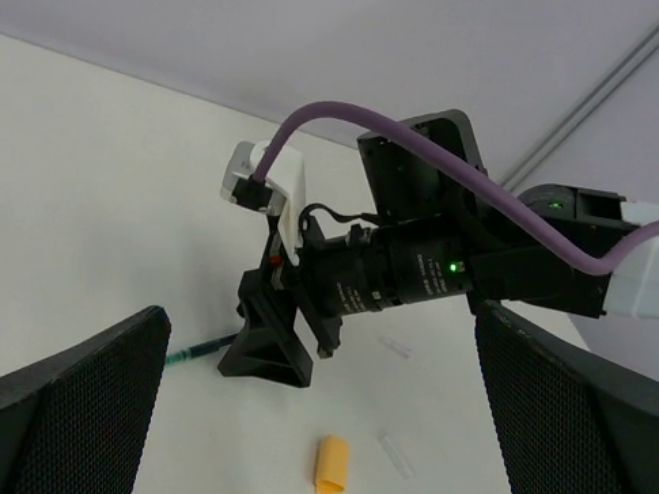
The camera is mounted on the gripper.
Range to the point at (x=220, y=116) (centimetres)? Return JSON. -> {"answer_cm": 69.6}
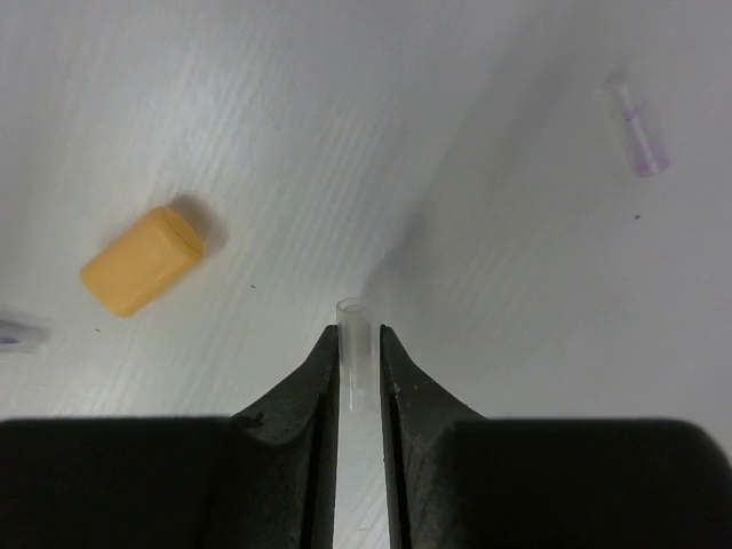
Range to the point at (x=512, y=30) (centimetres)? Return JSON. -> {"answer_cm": 13.9}
